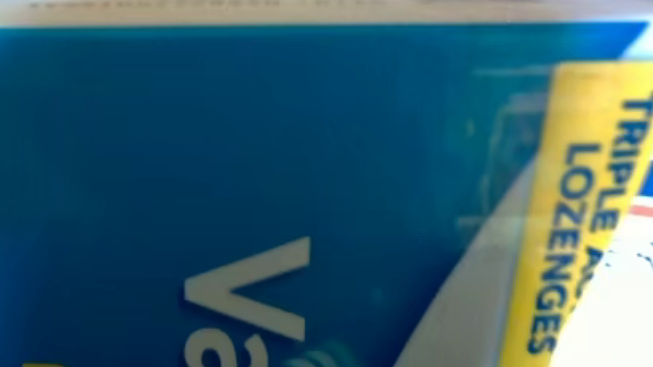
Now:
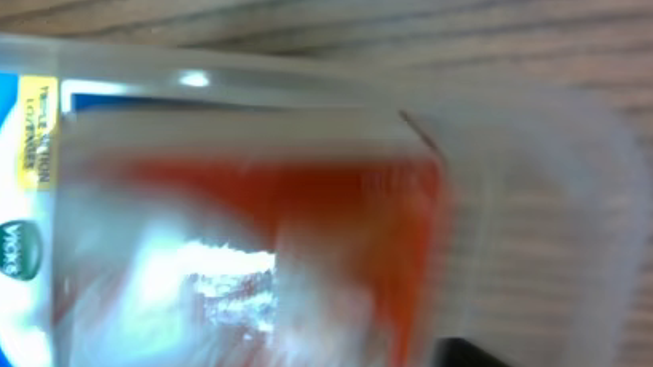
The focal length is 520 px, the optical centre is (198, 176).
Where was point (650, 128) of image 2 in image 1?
out of view
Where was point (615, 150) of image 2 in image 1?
out of view
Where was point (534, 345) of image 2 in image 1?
out of view
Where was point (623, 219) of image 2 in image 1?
out of view
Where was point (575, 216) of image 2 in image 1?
out of view
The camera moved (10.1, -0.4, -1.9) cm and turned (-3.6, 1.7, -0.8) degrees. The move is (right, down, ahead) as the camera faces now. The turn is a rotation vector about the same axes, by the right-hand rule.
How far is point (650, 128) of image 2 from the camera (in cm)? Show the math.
In image 1: out of view, so can't triangulate
Estimated depth ≈ 15.5 cm
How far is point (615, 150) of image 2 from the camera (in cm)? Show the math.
In image 1: out of view, so can't triangulate
Estimated depth ≈ 15.8 cm
